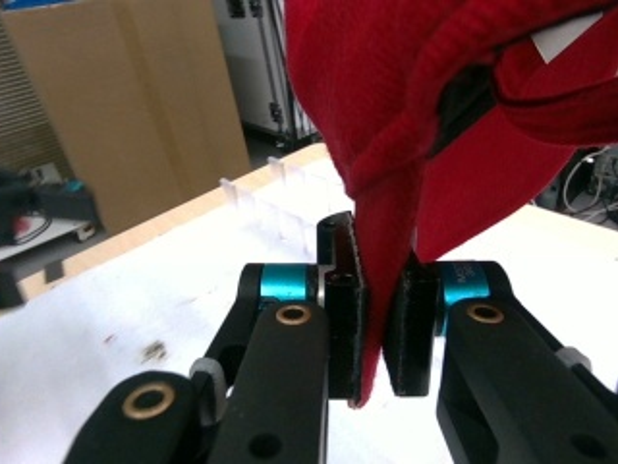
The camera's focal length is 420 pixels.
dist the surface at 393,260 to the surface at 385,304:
1.0 cm.
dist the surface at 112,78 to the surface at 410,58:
185.1 cm.
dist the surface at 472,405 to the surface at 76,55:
184.8 cm.
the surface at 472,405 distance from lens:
6.7 cm.
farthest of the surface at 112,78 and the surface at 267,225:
The surface at 112,78.
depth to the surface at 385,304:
8.8 cm.
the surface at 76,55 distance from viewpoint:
154.6 cm.
